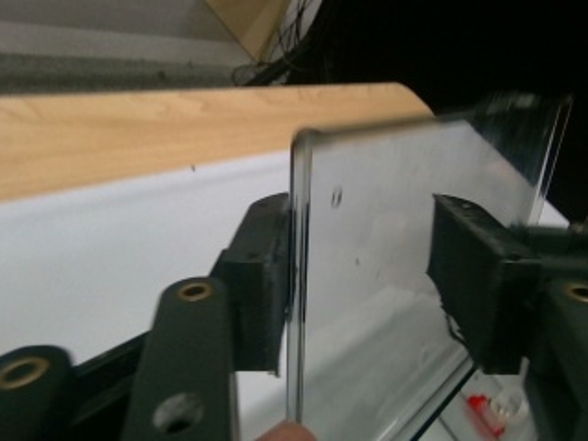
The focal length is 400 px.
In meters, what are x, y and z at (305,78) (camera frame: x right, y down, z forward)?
(0.044, -0.514, 1.431)

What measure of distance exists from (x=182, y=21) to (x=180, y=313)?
6.333 feet

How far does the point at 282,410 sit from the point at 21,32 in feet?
5.072

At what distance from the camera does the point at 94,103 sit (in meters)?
0.293

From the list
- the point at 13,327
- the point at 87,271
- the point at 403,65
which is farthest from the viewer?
the point at 403,65

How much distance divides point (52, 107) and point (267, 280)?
26.9 centimetres

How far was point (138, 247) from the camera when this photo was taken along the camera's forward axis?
0.212m

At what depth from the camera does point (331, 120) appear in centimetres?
41.5

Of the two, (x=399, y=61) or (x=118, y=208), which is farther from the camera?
(x=399, y=61)

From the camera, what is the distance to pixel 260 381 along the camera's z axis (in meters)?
0.191

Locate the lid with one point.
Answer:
(373,184)

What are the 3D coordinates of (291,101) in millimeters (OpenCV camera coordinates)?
(-2, -121, 405)

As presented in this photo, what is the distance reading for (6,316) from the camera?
16.8 cm

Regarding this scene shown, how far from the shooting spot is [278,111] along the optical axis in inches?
15.21

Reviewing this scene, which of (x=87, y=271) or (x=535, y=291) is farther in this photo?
(x=87, y=271)

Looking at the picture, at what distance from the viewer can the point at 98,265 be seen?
19.7 cm

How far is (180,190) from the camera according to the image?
24.7cm

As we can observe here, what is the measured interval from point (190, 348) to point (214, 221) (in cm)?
18.8
